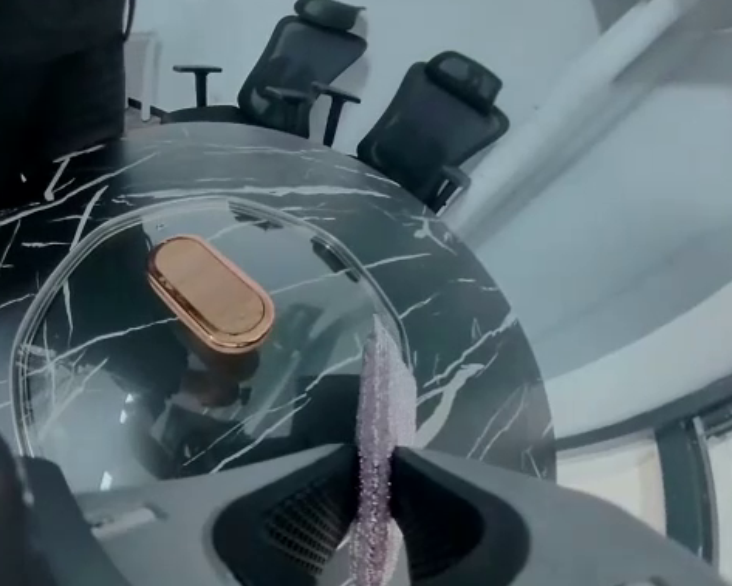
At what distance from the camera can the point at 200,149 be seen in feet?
0.887

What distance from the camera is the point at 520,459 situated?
0.200 meters

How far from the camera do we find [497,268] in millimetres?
728

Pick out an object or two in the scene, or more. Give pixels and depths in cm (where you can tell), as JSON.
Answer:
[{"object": "clear glass pot lid", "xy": [112, 396]}, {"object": "copper knob", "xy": [208, 289], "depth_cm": 9.7}]

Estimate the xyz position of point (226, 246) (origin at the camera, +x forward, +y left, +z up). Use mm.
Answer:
(199, 127, 45)

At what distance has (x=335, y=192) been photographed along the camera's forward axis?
34.0 cm

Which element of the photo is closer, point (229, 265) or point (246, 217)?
point (229, 265)

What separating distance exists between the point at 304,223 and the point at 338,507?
261mm

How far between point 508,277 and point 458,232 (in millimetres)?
324

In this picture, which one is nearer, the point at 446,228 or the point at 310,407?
the point at 310,407

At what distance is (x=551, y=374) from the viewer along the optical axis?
309 mm

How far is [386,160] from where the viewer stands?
1.101 metres

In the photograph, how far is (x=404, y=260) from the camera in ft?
1.032

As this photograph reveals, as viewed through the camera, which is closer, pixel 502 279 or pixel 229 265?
pixel 229 265

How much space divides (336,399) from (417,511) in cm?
10.6

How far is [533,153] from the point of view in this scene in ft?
1.965

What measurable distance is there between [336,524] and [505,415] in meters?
0.249

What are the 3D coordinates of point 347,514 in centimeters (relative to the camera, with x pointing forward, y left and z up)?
(7.7, 1.0, -9.8)
